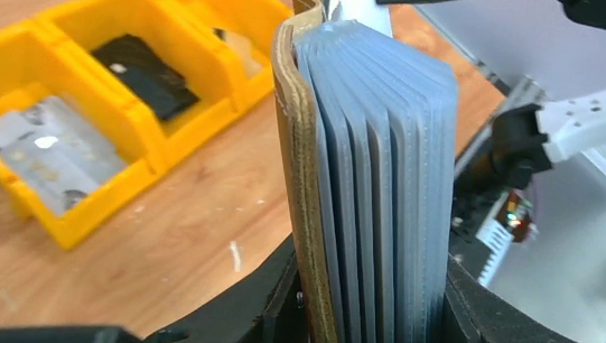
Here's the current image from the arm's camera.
The z-distance from the camera to the grey card seen at <50, 144> is 20.2 inches.
Depth-wise, of point <492, 186> and point <356, 242>, the nearer is point <356, 242>.
Point <332, 189> and point <45, 303> differ in depth, and the closer of them is point <332, 189>.
